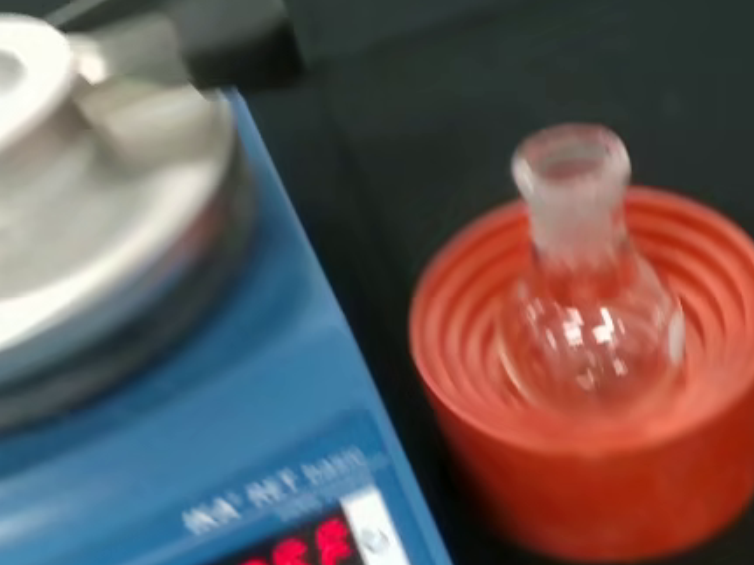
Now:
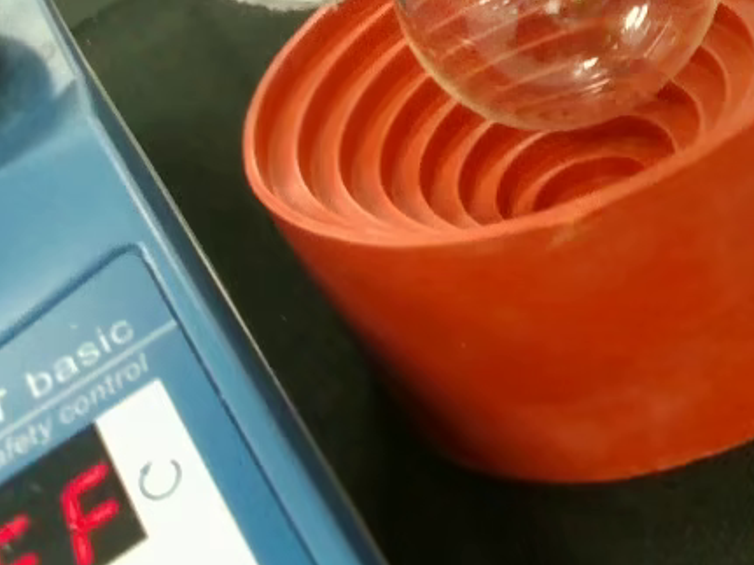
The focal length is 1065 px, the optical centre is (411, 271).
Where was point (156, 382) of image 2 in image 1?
[375, 488]
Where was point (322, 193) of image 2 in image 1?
[450, 370]
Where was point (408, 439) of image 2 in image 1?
[461, 507]
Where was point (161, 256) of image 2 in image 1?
[382, 418]
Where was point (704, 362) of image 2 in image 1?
[638, 520]
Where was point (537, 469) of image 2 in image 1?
[536, 547]
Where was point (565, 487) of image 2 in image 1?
[549, 559]
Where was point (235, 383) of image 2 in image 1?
[415, 501]
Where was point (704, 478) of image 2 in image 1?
out of view
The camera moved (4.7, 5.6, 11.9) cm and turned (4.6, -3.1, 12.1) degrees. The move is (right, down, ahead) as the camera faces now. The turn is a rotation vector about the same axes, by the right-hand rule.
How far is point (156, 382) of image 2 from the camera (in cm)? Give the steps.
In image 1: (375, 488)
Lens distortion: small
Corrected for the turn = (375, 488) rotated by (-4.6, 3.1, -12.1) degrees = (488, 575)
Disparity in x = 488 − 156 = 332 px
Pixels from centre = 488 − 411 = 77 px
Depth = (focal length × move right − pixels from centre × move ahead) / disparity = (1065 × 4.7 − 77 × 11.9) / 332 = (5005.5 − 916.3) / 332 = 4089.2 / 332 = 12.3 cm
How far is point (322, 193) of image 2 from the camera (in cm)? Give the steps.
In image 1: (450, 370)
Lens distortion: small
Corrected for the turn = (450, 370) rotated by (-4.6, 3.1, -12.1) degrees = (537, 440)
Disparity in y = 440 − 193 = 247 px
Pixels from centre = 440 − 271 = 169 px
Depth = (focal length × move down − pixels from centre × move ahead) / disparity = (1065 × 5.6 − 169 × 11.9) / 247 = (5964 − 2011.1) / 247 = 3952.9 / 247 = 16.0 cm
